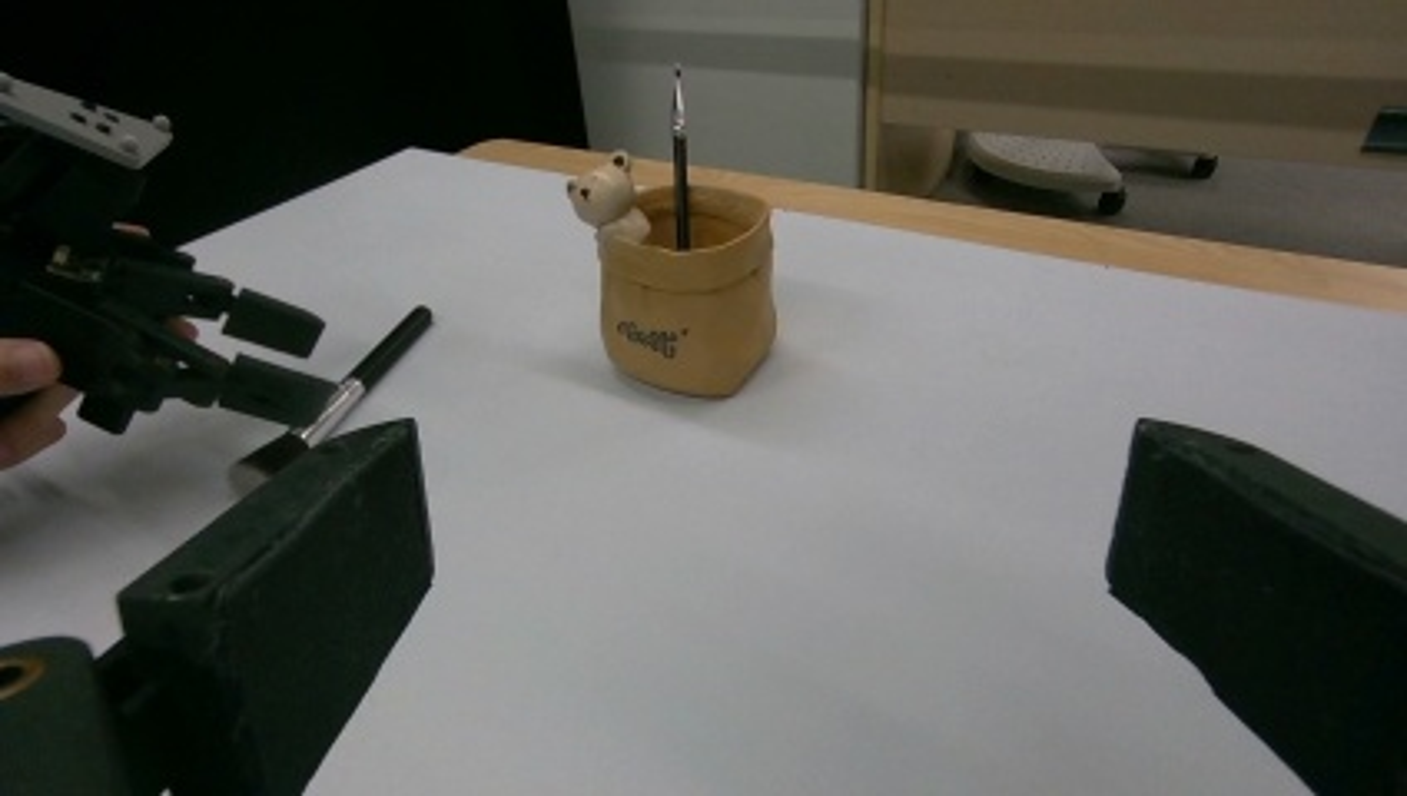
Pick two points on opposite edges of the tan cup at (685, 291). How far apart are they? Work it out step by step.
True size ≈ 7.6 cm
Edges: (602, 291), (771, 291)
Size in pixels = 771 - 602 = 169 px
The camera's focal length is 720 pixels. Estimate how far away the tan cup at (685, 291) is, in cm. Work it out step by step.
Distance from the camera = focal length × true size / size in pixels = 720 × 7.6 / 169 = 32.4 cm
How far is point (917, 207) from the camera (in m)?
0.524
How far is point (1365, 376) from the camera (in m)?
0.307
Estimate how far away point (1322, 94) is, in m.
1.106
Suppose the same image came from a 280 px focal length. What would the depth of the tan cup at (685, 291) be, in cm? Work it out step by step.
Distance from the camera = focal length × true size / size in pixels = 280 × 7.6 / 169 = 12.6 cm
